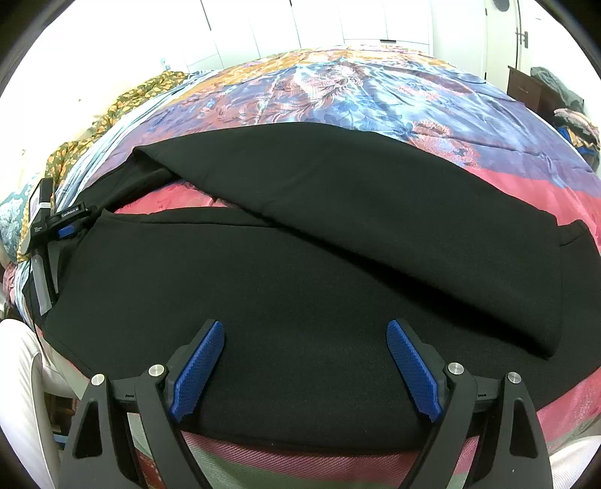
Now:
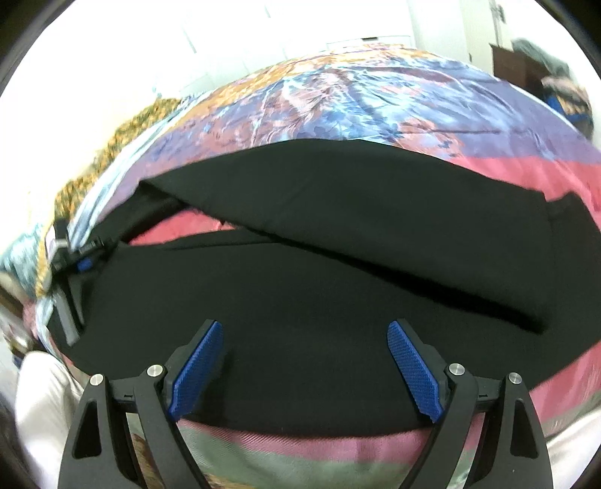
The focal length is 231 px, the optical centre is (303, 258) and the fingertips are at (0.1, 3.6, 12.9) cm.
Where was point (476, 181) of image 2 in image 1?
[489, 192]
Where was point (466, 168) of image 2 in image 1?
[480, 178]
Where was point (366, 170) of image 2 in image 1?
[381, 163]
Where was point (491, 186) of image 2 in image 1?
[504, 199]
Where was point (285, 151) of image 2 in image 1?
[291, 132]
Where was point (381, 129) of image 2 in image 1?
[395, 126]
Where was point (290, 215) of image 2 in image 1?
[291, 201]
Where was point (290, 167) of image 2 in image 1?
[297, 149]
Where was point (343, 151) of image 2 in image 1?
[354, 139]
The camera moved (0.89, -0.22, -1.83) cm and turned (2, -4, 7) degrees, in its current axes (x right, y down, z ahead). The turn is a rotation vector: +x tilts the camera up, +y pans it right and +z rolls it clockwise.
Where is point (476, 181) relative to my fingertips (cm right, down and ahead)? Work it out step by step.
Match in image 1: (489, 192)
Lens distortion: too large to triangulate
Estimated depth ≈ 14.4 cm
Right of the camera ≈ 14.3 cm
Down from the camera ≈ -6.3 cm
From the fingertips = (right, down, depth) - fingertips = (14.3, -6.3, 14.4) - (0.1, 3.6, 12.9) = (14.2, -9.9, 1.5) cm
If I closed now, would that point be between the fingertips? no
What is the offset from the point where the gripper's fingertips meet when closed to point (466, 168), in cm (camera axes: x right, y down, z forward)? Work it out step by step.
Match in image 1: (480, 178)
Lens distortion: too large to triangulate
Estimated depth ≈ 15.5 cm
Right of the camera ≈ 14.3 cm
Down from the camera ≈ -7.9 cm
From the fingertips = (right, down, depth) - fingertips = (14.3, -7.9, 15.5) - (0.1, 3.6, 12.9) = (14.2, -11.5, 2.6) cm
If I closed now, would that point be between the fingertips? no
